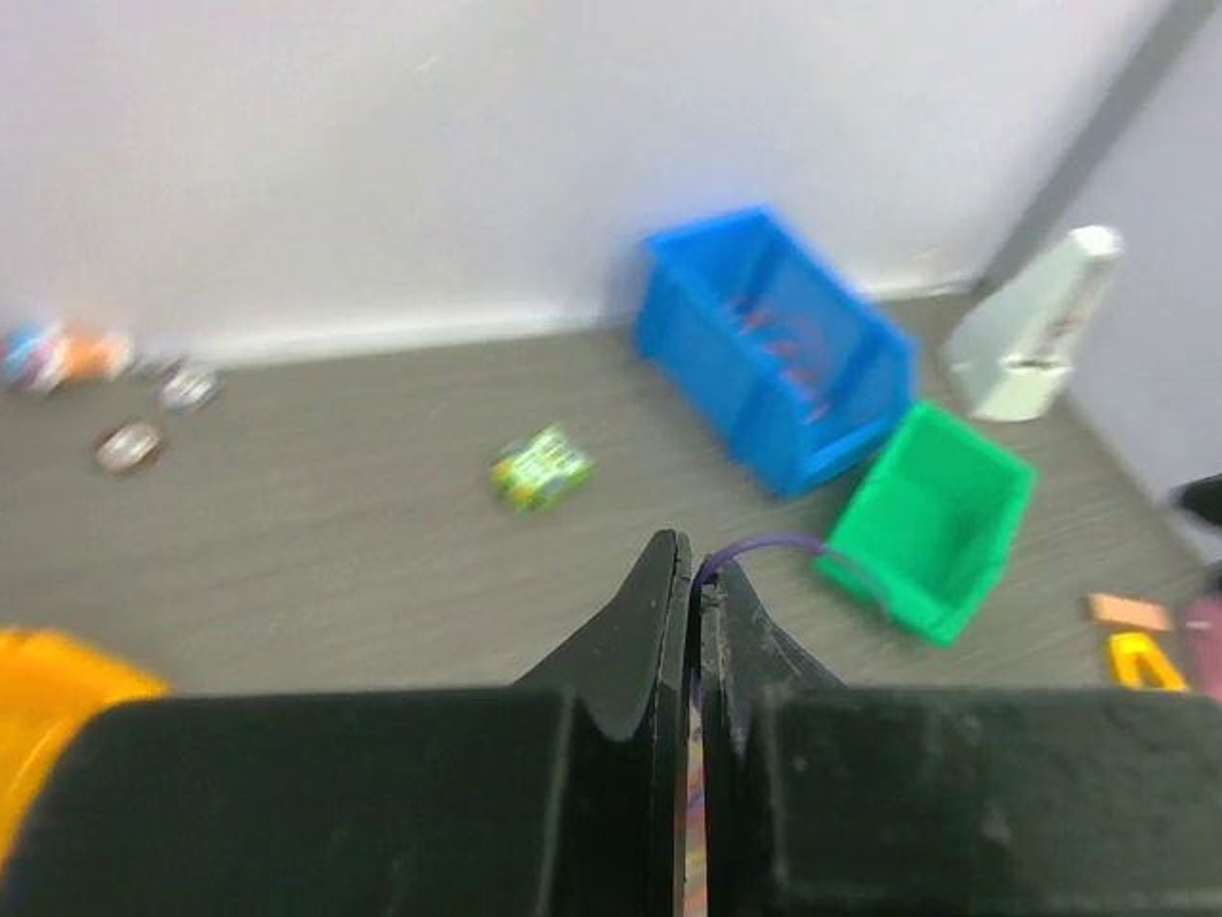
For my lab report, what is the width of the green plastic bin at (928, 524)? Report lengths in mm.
125 millimeters
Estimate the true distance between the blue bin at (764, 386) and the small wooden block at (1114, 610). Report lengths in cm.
38.2 centimeters
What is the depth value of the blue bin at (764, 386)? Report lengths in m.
0.652 meters
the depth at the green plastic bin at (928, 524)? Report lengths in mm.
749 millimeters
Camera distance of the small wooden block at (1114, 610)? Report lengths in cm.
73.7 centimeters
